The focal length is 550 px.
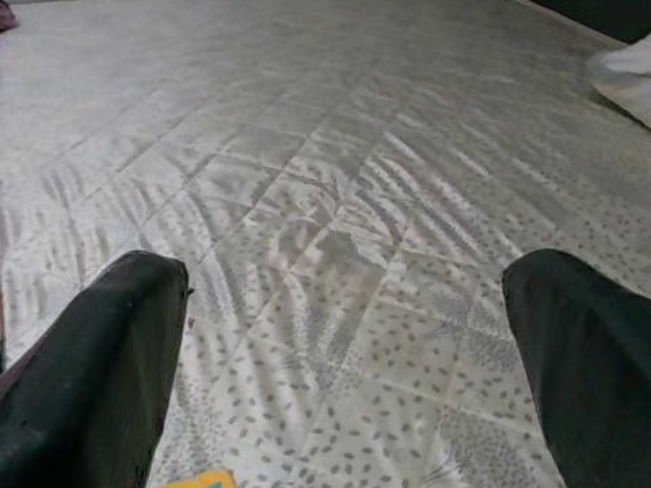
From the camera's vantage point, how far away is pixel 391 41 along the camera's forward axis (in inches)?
44.04

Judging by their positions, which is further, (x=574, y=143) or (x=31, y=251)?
(x=574, y=143)

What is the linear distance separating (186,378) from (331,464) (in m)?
0.143

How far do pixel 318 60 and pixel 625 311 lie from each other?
100.4 cm

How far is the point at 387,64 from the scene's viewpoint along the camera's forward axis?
102.4cm

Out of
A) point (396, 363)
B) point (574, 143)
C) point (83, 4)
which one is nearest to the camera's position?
point (396, 363)

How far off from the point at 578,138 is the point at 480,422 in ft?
1.869

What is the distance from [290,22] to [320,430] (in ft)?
3.111

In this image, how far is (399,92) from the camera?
93.6 centimetres

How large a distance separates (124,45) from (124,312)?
1.065m

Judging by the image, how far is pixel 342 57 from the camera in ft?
3.381

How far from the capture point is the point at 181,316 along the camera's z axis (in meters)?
0.099

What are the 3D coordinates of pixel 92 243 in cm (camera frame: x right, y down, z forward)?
(-25.5, -0.1, 59.3)

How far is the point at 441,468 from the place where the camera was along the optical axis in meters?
0.432

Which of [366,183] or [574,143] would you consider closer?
[366,183]

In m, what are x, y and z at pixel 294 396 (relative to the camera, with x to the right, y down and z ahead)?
(-0.026, 0.130, 0.469)

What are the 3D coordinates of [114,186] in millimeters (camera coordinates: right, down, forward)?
(-262, -72, 672)

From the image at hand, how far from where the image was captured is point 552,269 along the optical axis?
0.093 metres

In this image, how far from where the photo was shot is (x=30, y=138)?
739 mm

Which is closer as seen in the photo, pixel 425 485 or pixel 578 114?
pixel 425 485

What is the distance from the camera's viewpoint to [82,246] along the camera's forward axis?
0.588m

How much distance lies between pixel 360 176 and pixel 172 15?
0.678 meters

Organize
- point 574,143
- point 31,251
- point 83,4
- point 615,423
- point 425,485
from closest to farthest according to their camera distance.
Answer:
point 615,423
point 425,485
point 31,251
point 574,143
point 83,4
